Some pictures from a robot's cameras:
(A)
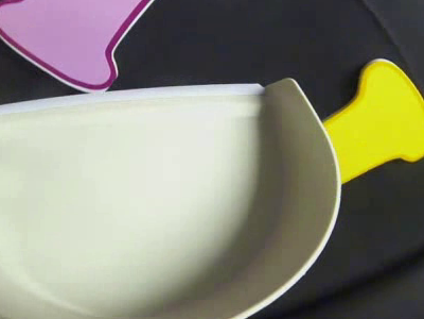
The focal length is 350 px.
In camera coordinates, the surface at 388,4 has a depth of 29.9 cm.
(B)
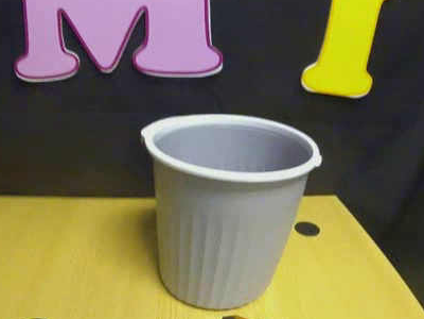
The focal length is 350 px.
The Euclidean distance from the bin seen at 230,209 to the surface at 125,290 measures 25.8 cm.
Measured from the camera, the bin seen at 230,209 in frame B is 34.5 cm away.
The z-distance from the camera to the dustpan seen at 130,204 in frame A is 15.8 cm.
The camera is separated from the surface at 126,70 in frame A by 32.2 cm.
